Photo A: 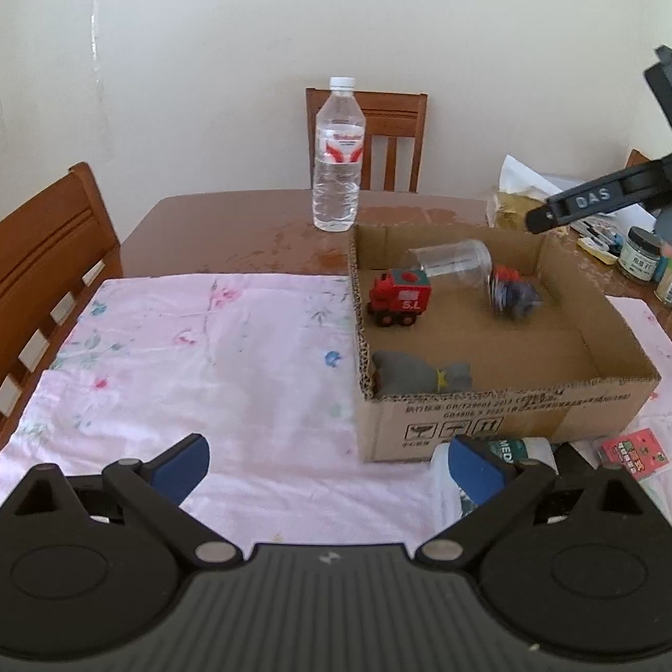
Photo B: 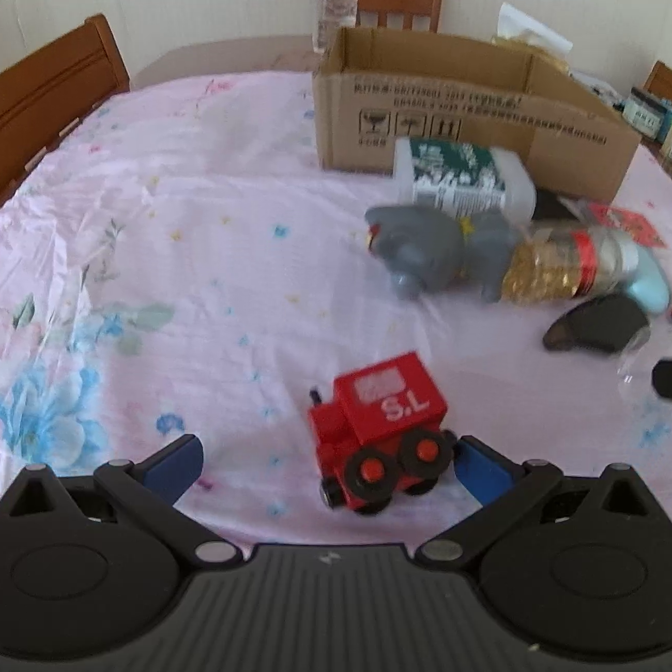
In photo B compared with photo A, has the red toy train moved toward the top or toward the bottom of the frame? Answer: toward the bottom
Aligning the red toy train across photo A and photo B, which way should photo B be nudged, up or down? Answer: up
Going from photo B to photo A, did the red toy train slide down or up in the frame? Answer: up
